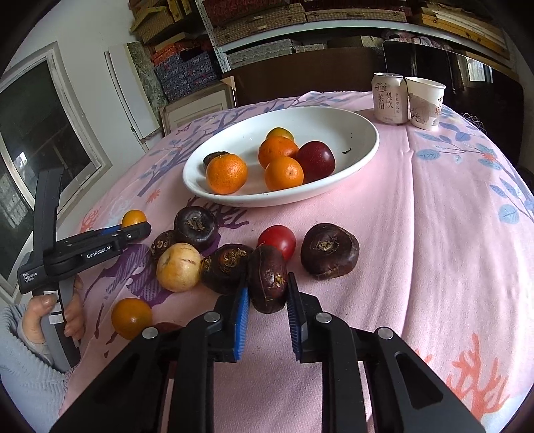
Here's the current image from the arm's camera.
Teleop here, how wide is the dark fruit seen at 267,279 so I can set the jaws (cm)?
2.2
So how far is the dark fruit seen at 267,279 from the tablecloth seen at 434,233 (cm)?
13.9
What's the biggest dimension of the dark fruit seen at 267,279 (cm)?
4.1
